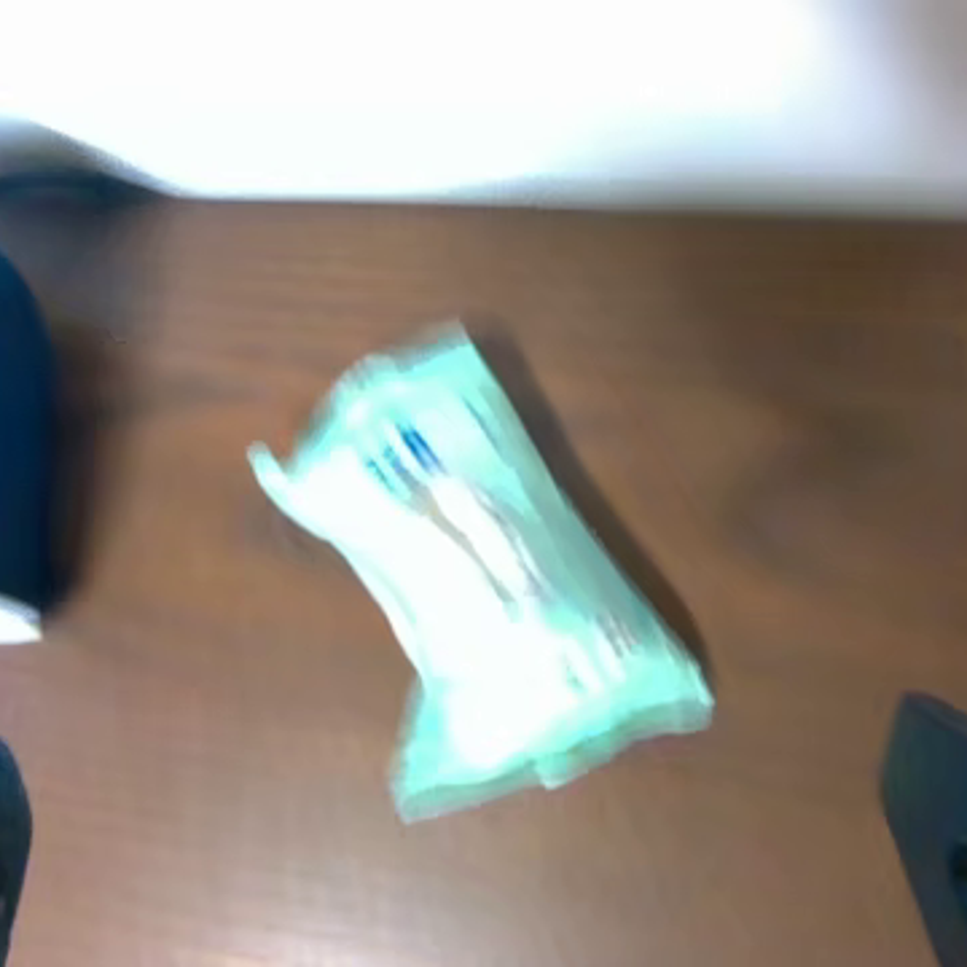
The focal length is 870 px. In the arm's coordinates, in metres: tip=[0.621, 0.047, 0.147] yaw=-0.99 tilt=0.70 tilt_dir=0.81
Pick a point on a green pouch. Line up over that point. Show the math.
Green pouch: at (560, 675)
Where the gripper would land: (534, 741)
Error right in the picture ≈ 0.007 m
Error up in the picture ≈ 0.017 m
Picture right, in the arm's axes = (cos(yaw), sin(yaw)) = (cos(-0.99), sin(-0.99)) = (0.549, -0.836)
Picture up, in the arm's axes = (-sin(yaw), cos(yaw)) = (0.836, 0.549)
Move = error right * picture right + error up * picture up = 0.007 * (0.549, -0.836) + 0.017 * (0.836, 0.549) = (0.018, 0.003) m
Goal = tip + move = (0.621, 0.047) + (0.018, 0.003) = (0.639, 0.050) m
Length of the move = sqrt(0.018^2 + 0.003^2) = 0.018 m
Lined up before the move (within 0.02 m)? 0.018 < 0.02, so yes
